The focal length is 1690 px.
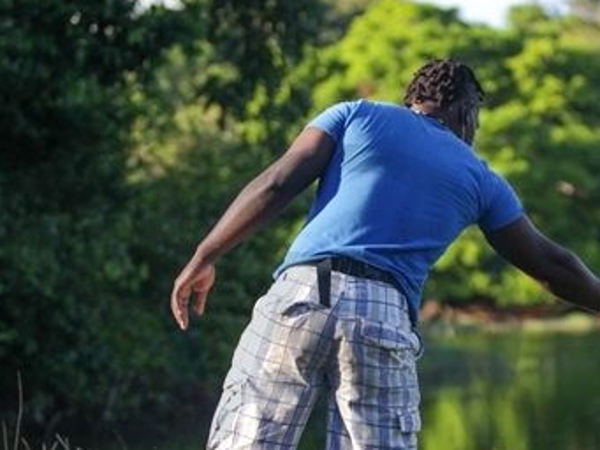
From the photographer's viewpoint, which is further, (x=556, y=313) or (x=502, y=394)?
(x=556, y=313)

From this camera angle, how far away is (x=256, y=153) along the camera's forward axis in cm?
2361

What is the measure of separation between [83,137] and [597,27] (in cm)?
5802

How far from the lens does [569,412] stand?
78.3 feet

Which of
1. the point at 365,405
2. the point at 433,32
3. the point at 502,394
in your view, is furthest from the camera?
the point at 433,32

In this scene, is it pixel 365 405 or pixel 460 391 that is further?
pixel 460 391

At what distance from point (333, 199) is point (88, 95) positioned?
1254cm

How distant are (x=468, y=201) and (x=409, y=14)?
4904 cm

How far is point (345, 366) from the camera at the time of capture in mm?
5592

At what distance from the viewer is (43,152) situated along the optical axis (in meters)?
18.9

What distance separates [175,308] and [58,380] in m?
12.9

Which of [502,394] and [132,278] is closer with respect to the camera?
[132,278]

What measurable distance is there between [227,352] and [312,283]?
55.4 feet

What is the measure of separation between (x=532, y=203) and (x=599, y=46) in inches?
419

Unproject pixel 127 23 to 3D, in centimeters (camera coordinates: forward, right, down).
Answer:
(1832, -184, -215)

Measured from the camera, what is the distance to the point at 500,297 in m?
51.4

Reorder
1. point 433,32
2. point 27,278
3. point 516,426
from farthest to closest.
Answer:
point 433,32 > point 516,426 > point 27,278

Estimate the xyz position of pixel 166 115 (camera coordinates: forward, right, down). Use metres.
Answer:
(21.41, -1.68, -1.37)

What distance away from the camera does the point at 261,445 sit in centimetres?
570

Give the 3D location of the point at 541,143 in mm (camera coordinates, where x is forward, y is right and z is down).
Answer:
(52497, 7486, -2533)

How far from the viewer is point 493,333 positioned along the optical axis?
50534 mm

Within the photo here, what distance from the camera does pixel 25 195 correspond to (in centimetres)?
1869

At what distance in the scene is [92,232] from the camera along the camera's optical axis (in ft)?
61.3
